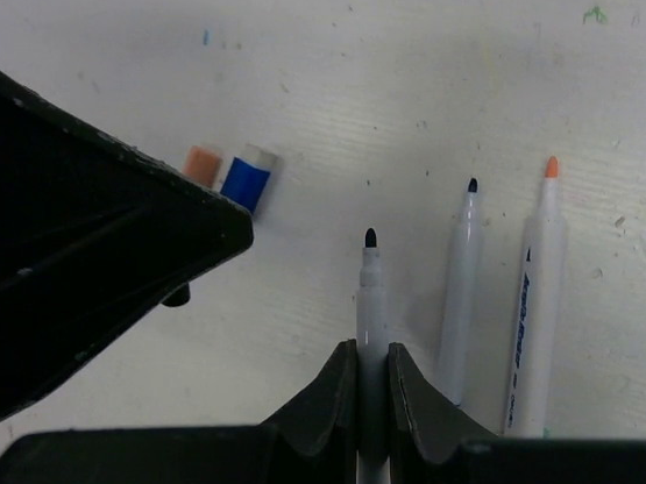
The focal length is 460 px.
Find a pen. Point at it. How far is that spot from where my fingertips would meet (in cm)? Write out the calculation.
Where the fingertips would meet: pixel (372, 338), depth ≈ 14.9 cm
Pen: pixel (545, 246), depth ≈ 15.7 cm
Forward = object depth − fingertip depth = 15.7 − 14.9 = 0.8 cm
Right of the fingertips ≈ 5.9 cm
Down from the fingertips ≈ -3.1 cm
Straight-line distance = √(forward² + right² + down²) = √(0.8² + 5.9² + (-3.1)²) = 6.7 cm
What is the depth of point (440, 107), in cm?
17.0
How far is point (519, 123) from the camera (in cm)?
16.1
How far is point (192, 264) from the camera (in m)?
0.120
